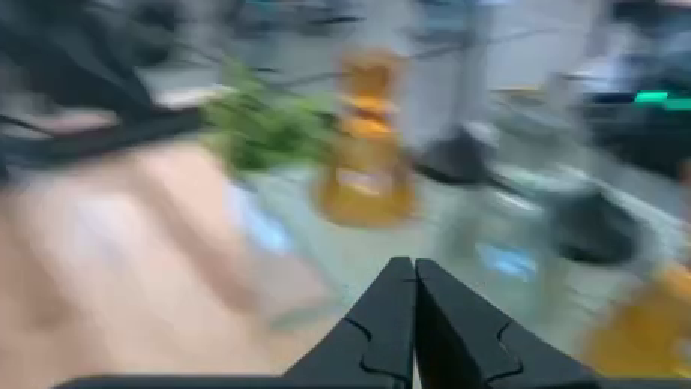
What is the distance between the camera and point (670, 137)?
7.814 feet

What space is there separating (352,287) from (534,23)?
14.394 feet

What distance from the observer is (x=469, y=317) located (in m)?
0.075

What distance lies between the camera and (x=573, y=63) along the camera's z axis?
382.2 centimetres

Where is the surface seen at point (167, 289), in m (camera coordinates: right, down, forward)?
(-0.156, 0.083, 0.437)

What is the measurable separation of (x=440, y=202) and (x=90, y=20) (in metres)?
0.257

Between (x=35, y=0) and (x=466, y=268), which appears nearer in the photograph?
(x=466, y=268)

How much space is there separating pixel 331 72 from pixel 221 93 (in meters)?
3.394

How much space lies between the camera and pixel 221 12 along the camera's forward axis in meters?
3.577

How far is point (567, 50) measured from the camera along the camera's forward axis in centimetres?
387.9

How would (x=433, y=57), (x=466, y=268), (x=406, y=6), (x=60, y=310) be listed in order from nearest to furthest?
(x=466, y=268)
(x=60, y=310)
(x=433, y=57)
(x=406, y=6)

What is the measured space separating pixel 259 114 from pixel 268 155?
0.119 ft

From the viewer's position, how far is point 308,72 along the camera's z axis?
3700 mm

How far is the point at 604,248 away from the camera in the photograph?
0.256 metres

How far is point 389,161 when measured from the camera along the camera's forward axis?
295 millimetres

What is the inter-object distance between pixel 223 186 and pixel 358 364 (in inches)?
21.86

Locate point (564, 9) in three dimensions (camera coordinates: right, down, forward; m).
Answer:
(1.773, -1.497, 3.861)

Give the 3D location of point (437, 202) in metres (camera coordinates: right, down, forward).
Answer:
(0.060, 0.005, 0.313)

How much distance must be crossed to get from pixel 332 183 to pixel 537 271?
127 mm

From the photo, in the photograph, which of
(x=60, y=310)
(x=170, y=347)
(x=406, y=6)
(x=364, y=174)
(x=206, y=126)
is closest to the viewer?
(x=364, y=174)

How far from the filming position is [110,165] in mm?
634

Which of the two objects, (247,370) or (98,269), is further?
(98,269)

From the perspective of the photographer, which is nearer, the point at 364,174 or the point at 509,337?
the point at 509,337
